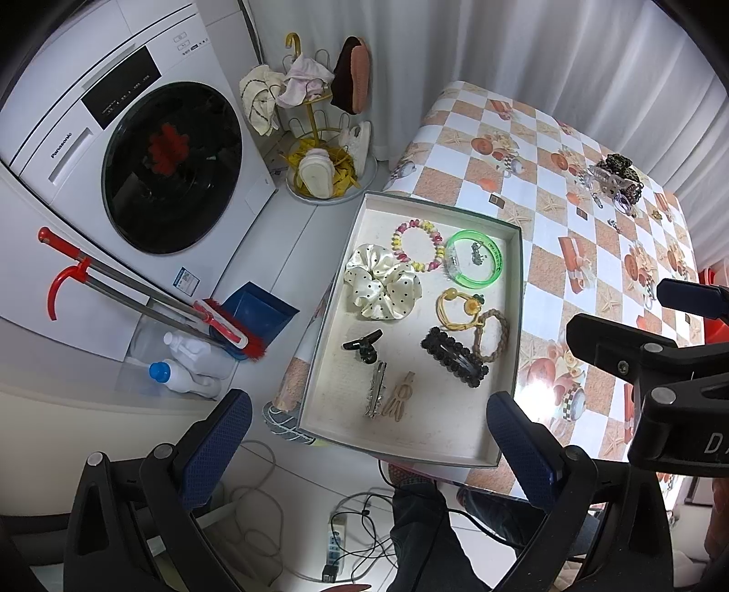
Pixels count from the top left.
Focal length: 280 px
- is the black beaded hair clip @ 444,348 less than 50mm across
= Yep
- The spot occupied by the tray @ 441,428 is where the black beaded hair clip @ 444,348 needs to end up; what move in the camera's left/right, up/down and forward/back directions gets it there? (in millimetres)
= left by 4, then down by 87, then back by 19
